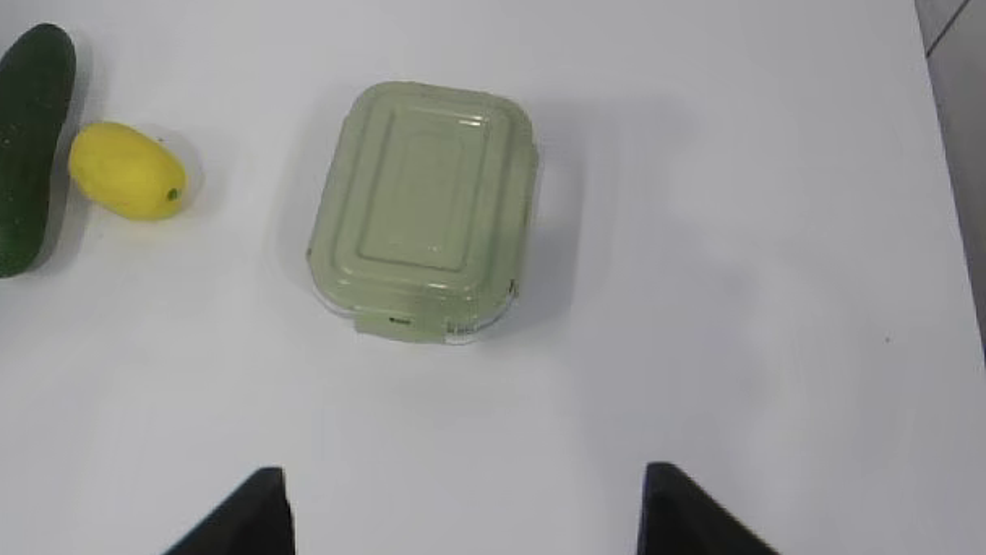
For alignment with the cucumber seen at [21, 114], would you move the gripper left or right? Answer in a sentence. In the photo, the cucumber seen at [21, 114] is found to the left of the gripper.
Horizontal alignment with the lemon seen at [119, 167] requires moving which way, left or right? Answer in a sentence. With respect to the fingers, the lemon seen at [119, 167] is located on the left.
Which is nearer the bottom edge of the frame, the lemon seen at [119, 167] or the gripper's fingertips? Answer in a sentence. The gripper's fingertips are closer to the bottom edge than the lemon seen at [119, 167].
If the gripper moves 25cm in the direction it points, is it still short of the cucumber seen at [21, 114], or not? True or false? true
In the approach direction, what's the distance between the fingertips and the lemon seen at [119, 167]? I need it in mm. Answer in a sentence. The gripper's remaining advance to be level with the lemon seen at [119, 167] is 331mm.
